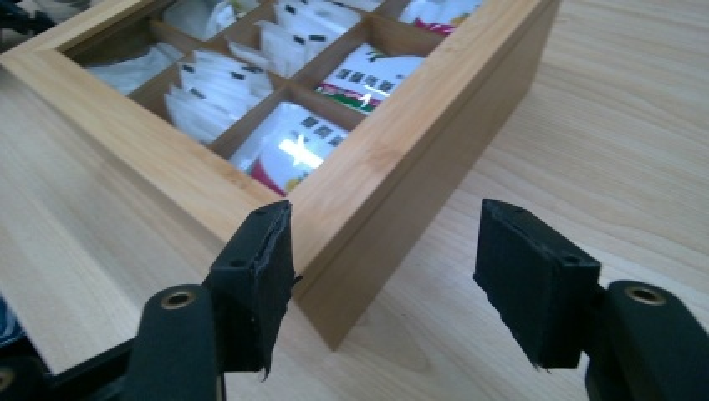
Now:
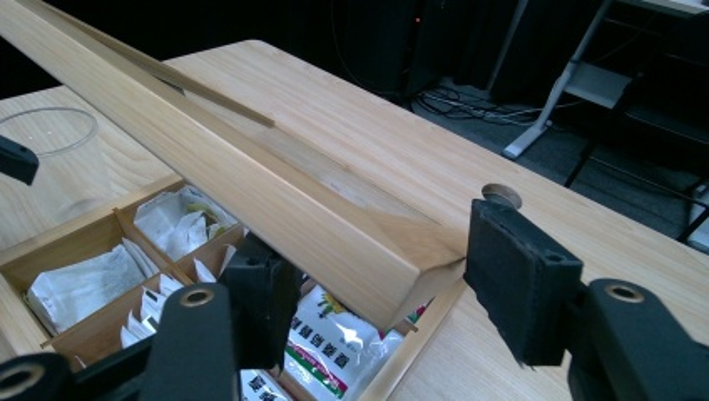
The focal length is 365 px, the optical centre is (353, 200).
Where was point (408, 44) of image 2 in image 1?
out of view
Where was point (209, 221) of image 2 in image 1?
[236, 12]
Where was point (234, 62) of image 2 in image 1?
out of view
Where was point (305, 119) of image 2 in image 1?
out of view
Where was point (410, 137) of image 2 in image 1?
out of view
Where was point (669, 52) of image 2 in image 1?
out of view
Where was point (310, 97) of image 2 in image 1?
out of view
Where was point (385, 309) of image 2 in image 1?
moved
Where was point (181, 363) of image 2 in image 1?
on the gripper
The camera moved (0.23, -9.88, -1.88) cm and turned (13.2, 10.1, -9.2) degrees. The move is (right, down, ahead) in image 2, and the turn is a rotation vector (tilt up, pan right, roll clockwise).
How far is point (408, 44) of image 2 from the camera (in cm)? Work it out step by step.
Match in image 1: out of view, so can't triangulate
Depth by eye ≈ 173.7 cm
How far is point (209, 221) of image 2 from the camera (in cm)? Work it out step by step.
Match in image 1: (236, 12)
Lens distortion: small
Without the rotation = (236, 12) rotated by (-13.2, -10.1, 9.2) degrees = (200, 80)
Disparity in y = 80 - 221 = -141 px
Pixels from centre = 80 - 200 = -120 px
Depth = (focal length * move down - pixels from centre * move ahead) / disparity = (365 * (-9.88) - (-120) * (-1.88)) / (-141) = (-3606.2 - 225.6) / (-141) = -3831.8 / (-141) = 27.2 cm
